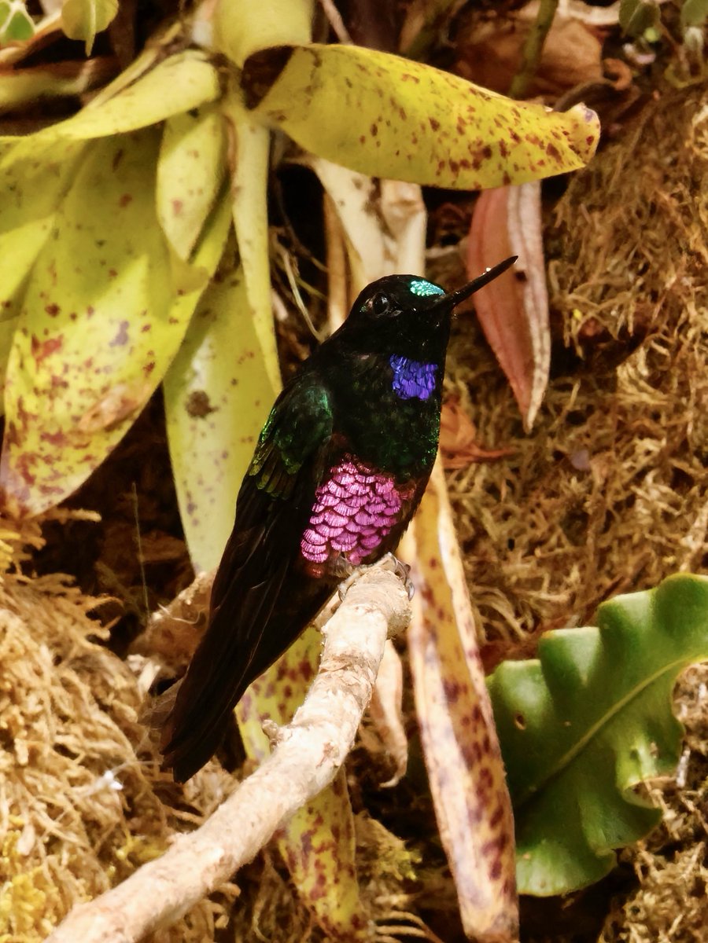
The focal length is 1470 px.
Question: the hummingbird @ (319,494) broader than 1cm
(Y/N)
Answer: Y

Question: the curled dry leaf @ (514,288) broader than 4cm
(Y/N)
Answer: N

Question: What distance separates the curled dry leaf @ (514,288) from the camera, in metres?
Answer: Approximately 0.372m

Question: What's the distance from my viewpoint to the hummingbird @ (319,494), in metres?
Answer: Approximately 0.292m

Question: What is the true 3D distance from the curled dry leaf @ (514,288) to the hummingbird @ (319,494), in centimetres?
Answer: Approximately 10.6cm

